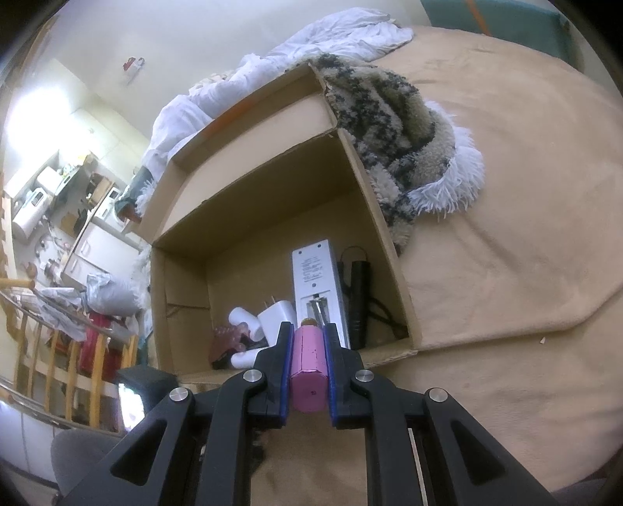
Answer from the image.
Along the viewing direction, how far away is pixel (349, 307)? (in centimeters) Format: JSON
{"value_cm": 23.7}
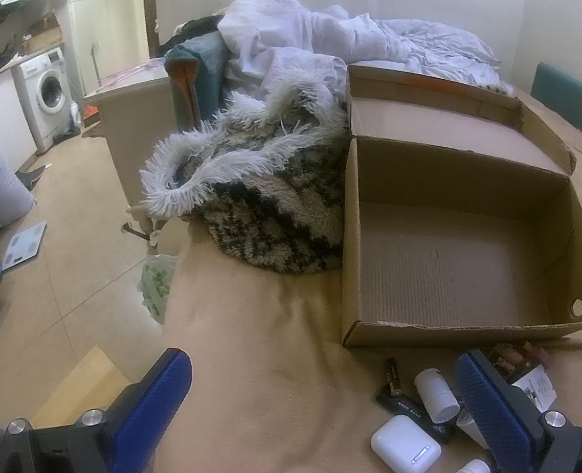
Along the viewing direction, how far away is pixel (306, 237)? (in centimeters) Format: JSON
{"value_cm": 35.3}
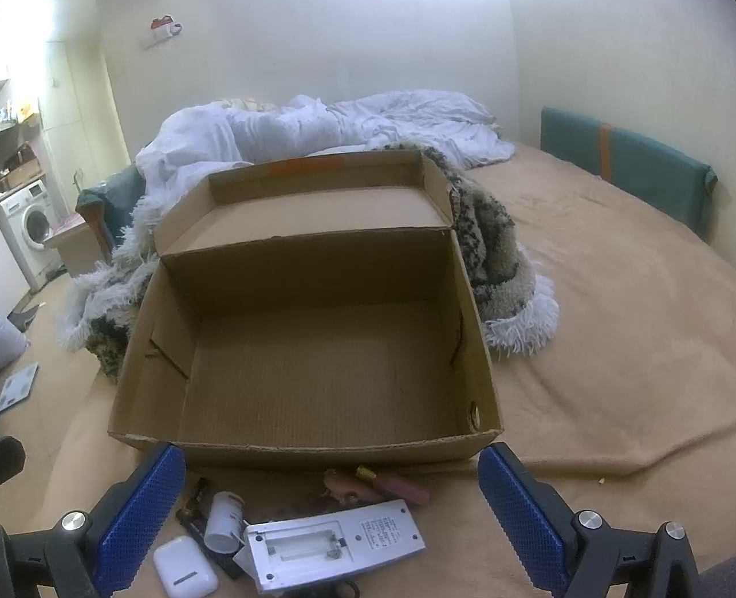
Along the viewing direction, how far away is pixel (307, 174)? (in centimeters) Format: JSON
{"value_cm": 44.7}
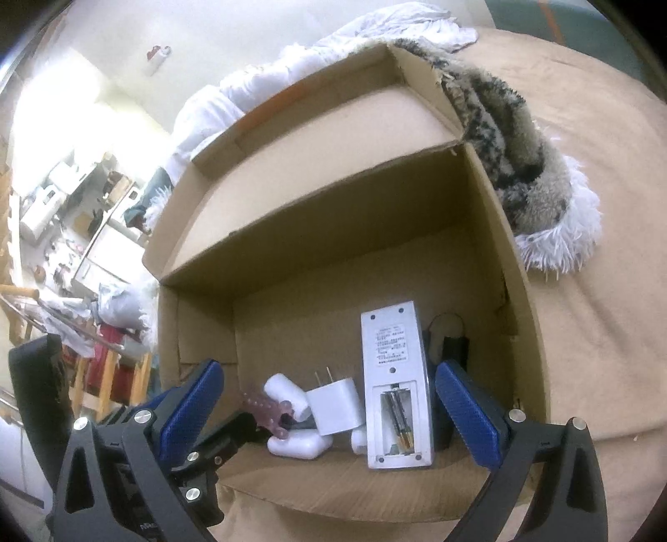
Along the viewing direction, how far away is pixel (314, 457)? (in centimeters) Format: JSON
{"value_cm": 18.3}
